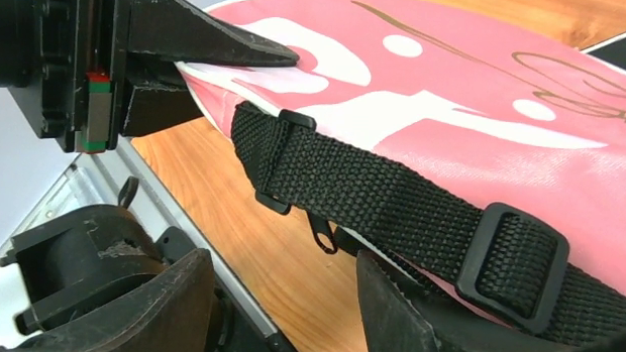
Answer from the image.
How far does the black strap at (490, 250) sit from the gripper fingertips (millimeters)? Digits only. 76
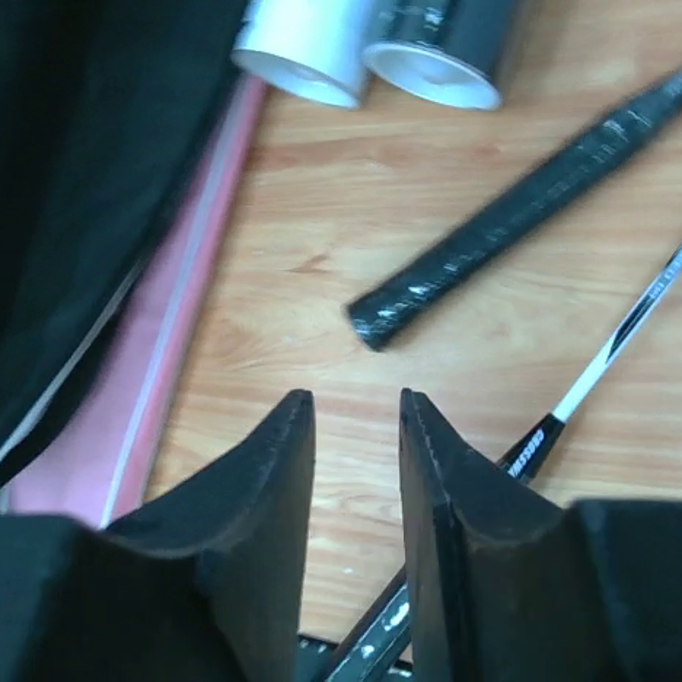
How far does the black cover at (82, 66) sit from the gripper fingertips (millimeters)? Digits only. 305
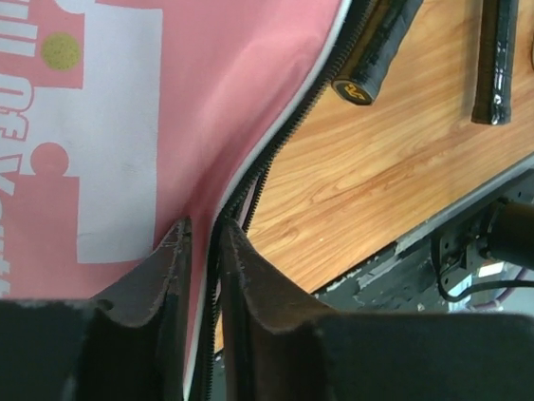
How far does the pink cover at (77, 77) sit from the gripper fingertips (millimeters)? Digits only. 68
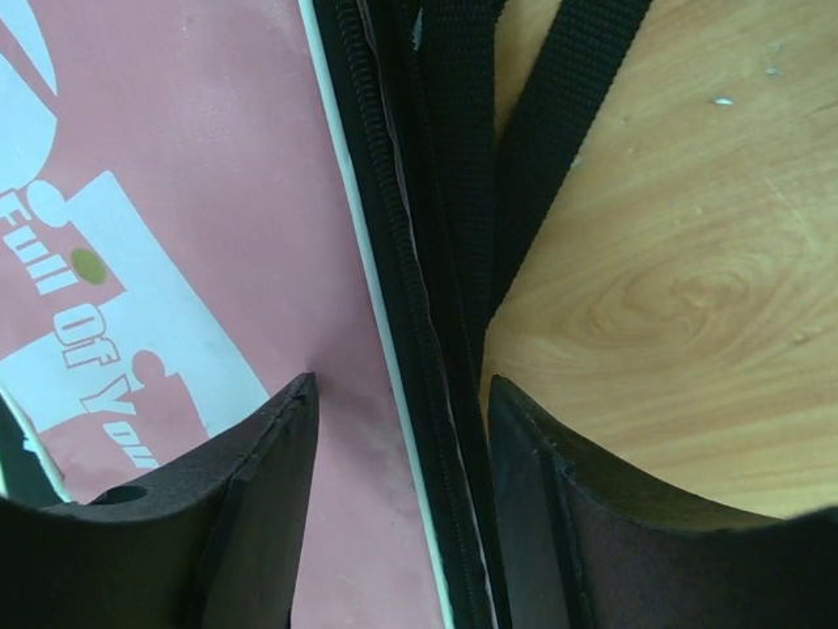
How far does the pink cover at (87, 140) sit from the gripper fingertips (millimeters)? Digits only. 101
